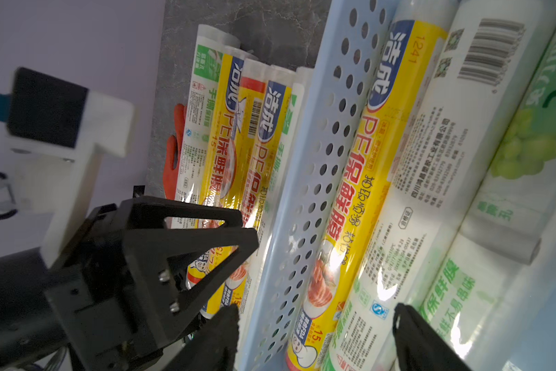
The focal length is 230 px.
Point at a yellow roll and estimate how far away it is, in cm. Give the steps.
Location: (342, 216)
Edge pixels: (343, 175), (387, 191)
Apparent span = sqrt((387 - 343)^2 + (191 - 175)^2) = 47 px
Real span: about 3.4 cm
Distance = focal length * real span / apparent span = 230 * 3.4 / 47 = 16.6 cm
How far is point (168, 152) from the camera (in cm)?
38.9
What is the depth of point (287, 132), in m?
0.198
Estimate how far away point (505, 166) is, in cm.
11.5
